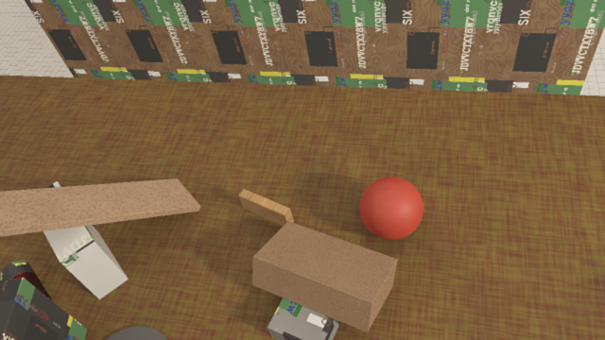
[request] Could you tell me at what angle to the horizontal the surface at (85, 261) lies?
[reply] 90 degrees
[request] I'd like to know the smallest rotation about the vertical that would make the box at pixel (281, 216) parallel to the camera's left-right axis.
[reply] 31 degrees
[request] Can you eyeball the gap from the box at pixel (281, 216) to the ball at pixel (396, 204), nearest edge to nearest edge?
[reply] 7.8cm
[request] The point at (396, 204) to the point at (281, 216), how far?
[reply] 13.4cm
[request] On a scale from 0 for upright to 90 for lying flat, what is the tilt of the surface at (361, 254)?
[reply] 65 degrees
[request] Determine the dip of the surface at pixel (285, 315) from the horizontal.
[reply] 0 degrees
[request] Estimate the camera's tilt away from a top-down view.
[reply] 39 degrees
